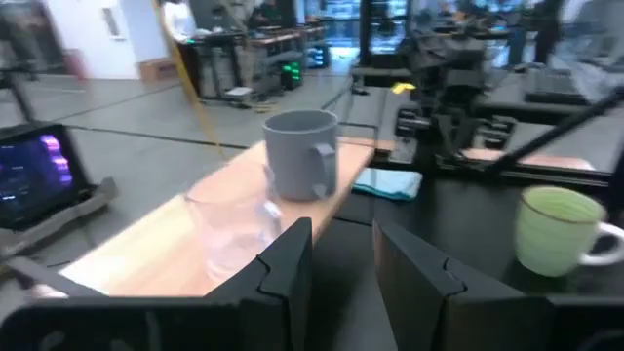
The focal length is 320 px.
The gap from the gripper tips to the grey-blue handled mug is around 23.3 centimetres.
